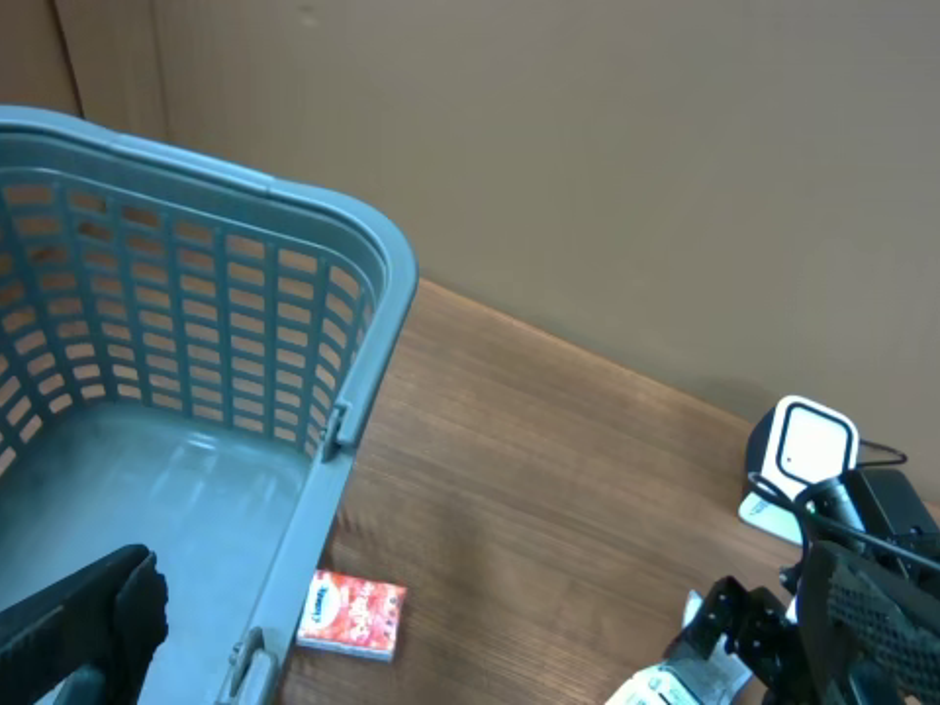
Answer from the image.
Input: To slip past the basket @ (132,302) without contact, should the gripper travel along the left or right part of the frame?
Options: right | left
Output: right
Input: Which answer, right or left, is the true side of the gripper where the red packet @ (349,625) sits in the camera view?
Options: left | right
Output: left
